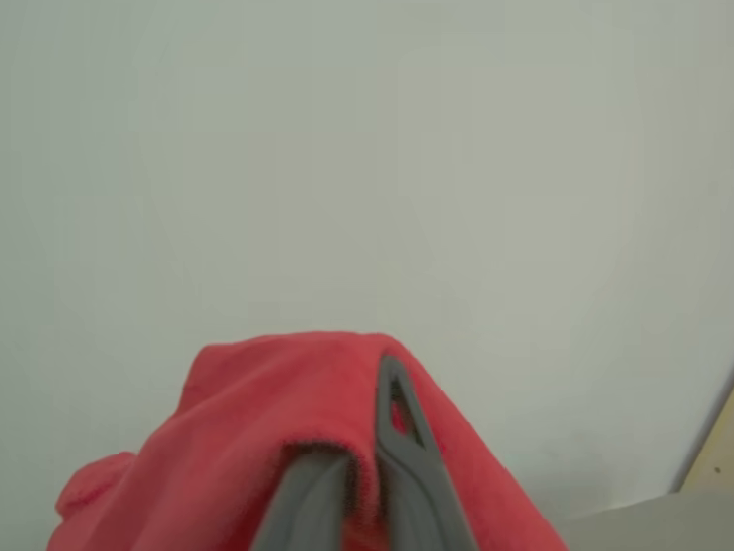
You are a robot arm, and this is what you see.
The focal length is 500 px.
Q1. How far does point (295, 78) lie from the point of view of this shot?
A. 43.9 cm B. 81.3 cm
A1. A.

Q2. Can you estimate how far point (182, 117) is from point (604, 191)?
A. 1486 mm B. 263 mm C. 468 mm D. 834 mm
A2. C.

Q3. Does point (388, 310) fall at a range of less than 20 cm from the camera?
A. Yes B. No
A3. B.

